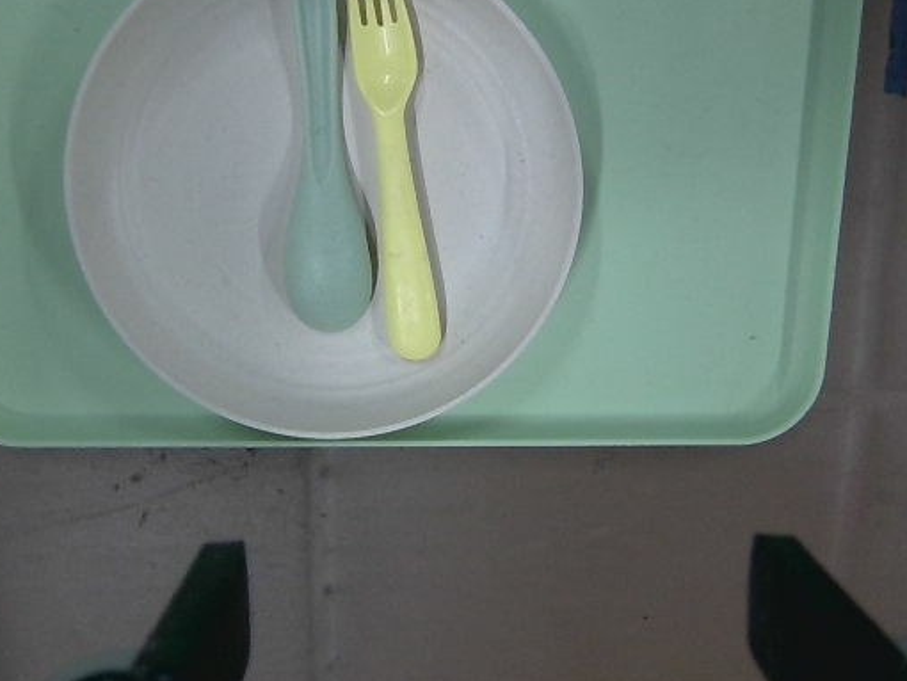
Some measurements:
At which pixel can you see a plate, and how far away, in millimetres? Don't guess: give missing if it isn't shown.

(178, 191), 333 mm

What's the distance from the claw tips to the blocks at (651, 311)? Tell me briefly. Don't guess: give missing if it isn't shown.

missing

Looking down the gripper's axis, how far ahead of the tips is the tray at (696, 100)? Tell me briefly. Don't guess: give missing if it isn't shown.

About 191 mm.

